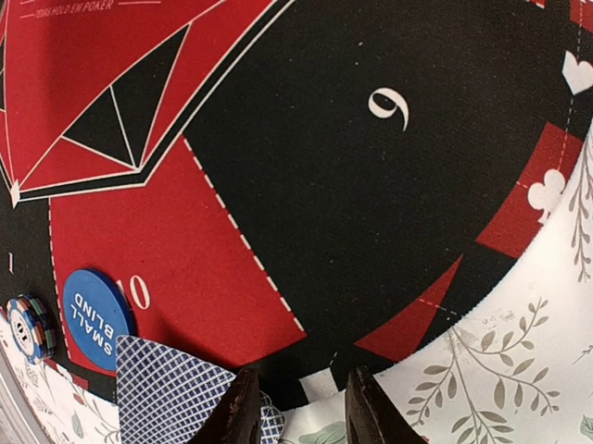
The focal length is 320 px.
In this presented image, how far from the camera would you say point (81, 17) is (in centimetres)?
11.1

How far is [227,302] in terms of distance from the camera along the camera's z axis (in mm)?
100

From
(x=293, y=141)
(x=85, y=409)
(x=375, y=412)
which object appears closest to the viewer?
(x=375, y=412)

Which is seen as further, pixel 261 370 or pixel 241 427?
pixel 261 370

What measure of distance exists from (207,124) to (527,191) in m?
0.101

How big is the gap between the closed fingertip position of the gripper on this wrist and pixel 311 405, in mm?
14

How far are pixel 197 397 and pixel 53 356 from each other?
0.113 metres

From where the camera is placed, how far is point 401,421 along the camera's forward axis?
0.060 metres

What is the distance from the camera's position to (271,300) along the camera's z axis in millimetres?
96

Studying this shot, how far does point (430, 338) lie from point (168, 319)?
0.091m

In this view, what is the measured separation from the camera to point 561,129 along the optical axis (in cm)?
6.9

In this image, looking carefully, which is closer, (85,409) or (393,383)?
(393,383)

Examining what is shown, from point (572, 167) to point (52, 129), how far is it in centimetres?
21.2

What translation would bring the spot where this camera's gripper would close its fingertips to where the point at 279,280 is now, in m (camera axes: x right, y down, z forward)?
(-0.007, -0.034, 0.001)

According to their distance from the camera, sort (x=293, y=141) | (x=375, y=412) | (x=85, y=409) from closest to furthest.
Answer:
(x=375, y=412) < (x=293, y=141) < (x=85, y=409)

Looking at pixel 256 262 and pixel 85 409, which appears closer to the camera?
pixel 256 262

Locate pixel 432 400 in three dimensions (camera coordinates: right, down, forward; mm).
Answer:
(45, 61, 88)

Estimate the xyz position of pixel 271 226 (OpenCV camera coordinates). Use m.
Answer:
(-0.008, 0.002, 0.094)

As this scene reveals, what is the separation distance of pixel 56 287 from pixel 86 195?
5.7 cm

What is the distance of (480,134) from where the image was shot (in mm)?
77

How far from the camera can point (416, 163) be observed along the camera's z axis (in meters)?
0.082

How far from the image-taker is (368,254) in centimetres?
8.7

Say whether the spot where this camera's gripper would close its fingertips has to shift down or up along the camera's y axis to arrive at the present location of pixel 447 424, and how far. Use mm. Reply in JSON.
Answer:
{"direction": "down", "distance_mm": 20}

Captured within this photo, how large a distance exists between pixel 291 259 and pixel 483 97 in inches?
2.93

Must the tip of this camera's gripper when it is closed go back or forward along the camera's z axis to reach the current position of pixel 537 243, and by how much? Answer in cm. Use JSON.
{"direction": "back", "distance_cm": 1.7}

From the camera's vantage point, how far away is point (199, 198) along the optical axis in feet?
0.326

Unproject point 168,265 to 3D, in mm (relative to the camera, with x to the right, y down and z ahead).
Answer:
(-46, 16, 105)
